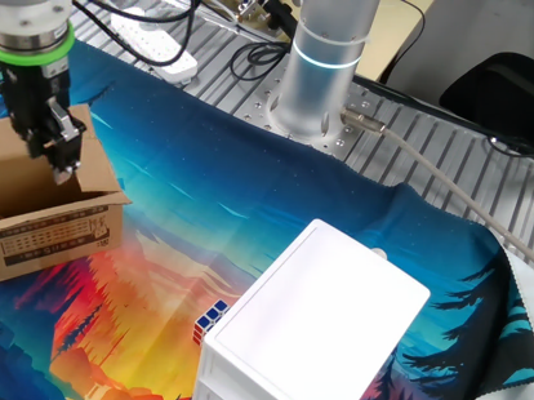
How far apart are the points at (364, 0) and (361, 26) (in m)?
0.05
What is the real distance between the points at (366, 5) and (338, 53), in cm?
9.2
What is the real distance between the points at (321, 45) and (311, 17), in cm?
5.0
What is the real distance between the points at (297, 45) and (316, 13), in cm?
8.4
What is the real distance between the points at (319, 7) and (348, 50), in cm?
9.3
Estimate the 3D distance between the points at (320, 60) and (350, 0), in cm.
11.8
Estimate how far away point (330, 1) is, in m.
0.93
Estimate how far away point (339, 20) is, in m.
0.95
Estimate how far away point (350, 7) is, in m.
0.93
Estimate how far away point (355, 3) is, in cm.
92.3
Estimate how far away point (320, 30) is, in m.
0.97
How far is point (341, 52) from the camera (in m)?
0.99
